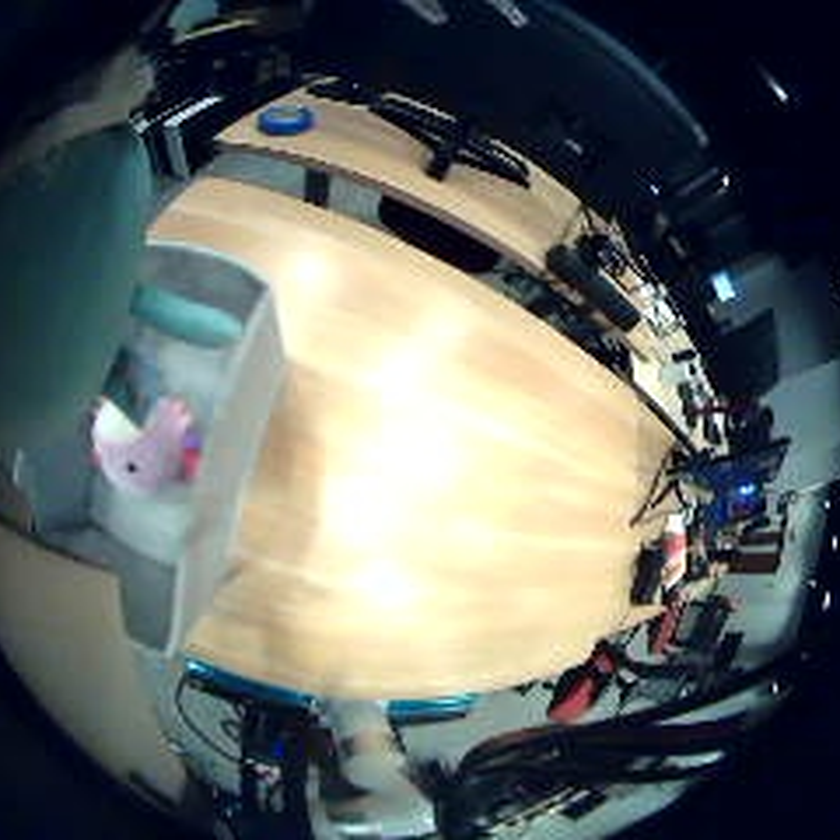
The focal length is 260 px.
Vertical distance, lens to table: 35.2 cm
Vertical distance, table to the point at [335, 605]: 0.0 cm
